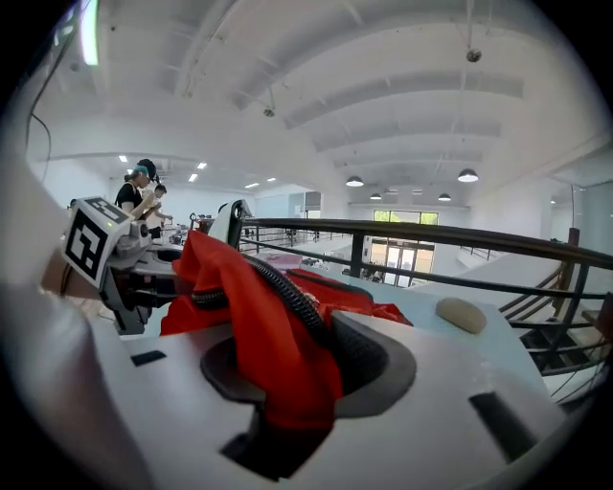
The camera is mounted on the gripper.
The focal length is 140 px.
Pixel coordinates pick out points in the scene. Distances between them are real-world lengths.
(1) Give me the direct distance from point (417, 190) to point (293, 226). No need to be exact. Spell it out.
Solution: six hundred forty-eight centimetres
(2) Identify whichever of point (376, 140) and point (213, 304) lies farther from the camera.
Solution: point (376, 140)
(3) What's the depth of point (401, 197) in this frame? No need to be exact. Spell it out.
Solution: five hundred fifty-six centimetres
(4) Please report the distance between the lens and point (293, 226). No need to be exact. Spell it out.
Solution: one hundred one centimetres
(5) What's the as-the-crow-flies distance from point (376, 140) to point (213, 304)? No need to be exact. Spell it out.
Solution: five hundred nine centimetres
